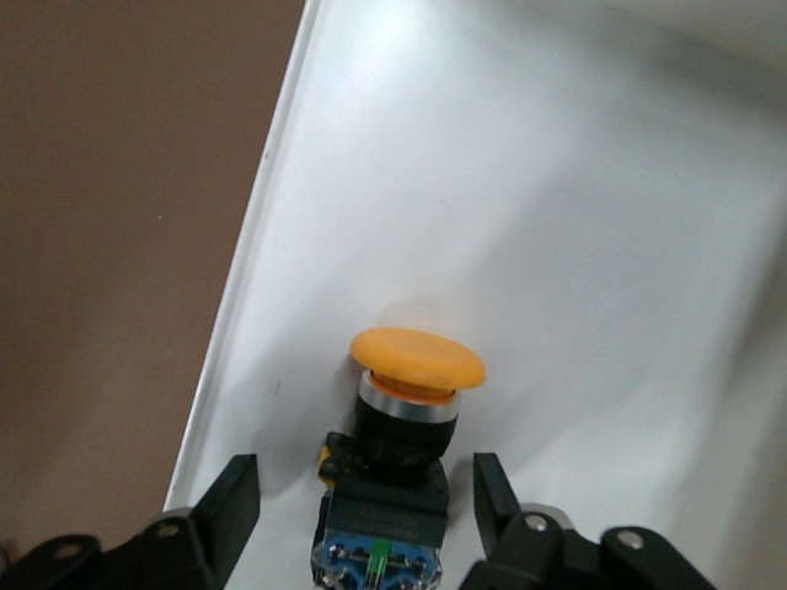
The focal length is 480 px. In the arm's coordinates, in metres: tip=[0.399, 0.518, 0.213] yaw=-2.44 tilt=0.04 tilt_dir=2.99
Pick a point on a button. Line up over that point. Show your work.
Button: at (399, 462)
Spot straight below the gripper: (365, 470)
Error right in the picture ≈ 0.010 m
Error up in the picture ≈ 0.020 m
Picture right, in the arm's axes = (cos(yaw), sin(yaw)) = (cos(-2.44), sin(-2.44)) = (-0.764, -0.645)
Picture up, in the arm's axes = (-sin(yaw), cos(yaw)) = (0.645, -0.764)
Move = error right * picture right + error up * picture up = 0.010 * (-0.764, -0.645) + 0.020 * (0.645, -0.764) = (0.005, -0.022) m
New position = tip + move = (0.399, 0.518) + (0.005, -0.022) = (0.404, 0.496) m
Length of the move = sqrt(0.005^2 + (-0.022)^2) = 0.023 m
Lined up to begin with (within 0.02 m)? 0.023 >= 0.02, so no
